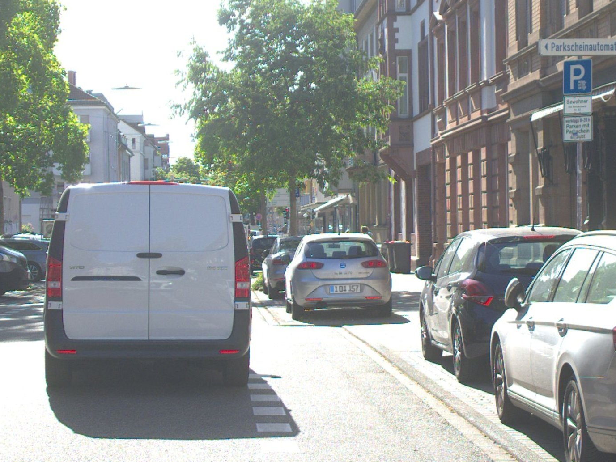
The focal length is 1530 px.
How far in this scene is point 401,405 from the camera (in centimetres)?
1297

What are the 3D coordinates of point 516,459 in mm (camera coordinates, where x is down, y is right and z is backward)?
(1519, 1398, -10255)

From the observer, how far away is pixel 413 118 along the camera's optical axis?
51.7m

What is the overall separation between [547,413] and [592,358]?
159cm

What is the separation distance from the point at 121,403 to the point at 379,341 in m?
8.03

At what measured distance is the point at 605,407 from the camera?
8.47 metres

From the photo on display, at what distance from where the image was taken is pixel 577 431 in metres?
9.18

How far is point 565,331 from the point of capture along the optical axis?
9.38 metres

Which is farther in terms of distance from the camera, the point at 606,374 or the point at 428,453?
the point at 428,453

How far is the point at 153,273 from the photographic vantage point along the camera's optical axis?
12984mm

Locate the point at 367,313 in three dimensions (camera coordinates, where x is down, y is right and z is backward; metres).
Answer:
(1.46, 1.06, -27.34)

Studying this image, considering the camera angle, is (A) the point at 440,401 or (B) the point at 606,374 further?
(A) the point at 440,401

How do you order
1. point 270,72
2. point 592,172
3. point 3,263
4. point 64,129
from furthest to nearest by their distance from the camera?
1. point 64,129
2. point 270,72
3. point 3,263
4. point 592,172

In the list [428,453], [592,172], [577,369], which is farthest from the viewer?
[592,172]

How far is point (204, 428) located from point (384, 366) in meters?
5.40

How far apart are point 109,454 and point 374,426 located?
7.79 ft

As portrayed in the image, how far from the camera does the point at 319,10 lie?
39.4 m

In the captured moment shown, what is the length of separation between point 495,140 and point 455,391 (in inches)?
956

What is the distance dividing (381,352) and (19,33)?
25181mm

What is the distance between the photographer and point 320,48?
38802mm

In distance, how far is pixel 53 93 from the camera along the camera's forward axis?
4615 cm

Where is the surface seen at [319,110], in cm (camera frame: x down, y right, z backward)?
(-299, 27, -3828)
